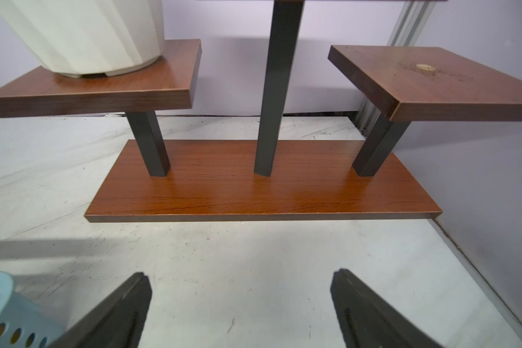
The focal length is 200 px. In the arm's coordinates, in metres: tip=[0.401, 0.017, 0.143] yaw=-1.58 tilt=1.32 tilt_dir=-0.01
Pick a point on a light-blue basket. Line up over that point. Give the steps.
Light-blue basket: pixel (36, 331)
Where the gripper would land: (237, 342)
Offset right in the image ≈ -0.153 m
Offset up in the image ≈ -0.003 m
Image right, in the arm's axes = (cos(yaw), sin(yaw)) = (cos(-1.58), sin(-1.58)) = (-0.009, -1.000)
Image up, in the arm's axes = (-sin(yaw), cos(yaw)) = (1.000, -0.009)
Move = offset right × image right + offset up × image up = -0.153 × (-0.009, -1.000) + (-0.003) × (1.000, -0.009) = (-0.002, 0.153) m
New position = tip + move = (0.401, 0.017) + (-0.002, 0.153) = (0.399, 0.170) m
Distance to move = √((-0.002)² + 0.153²) = 0.153 m
Lined up before the move (within 0.02 m)? 0.153 ≥ 0.02, so no
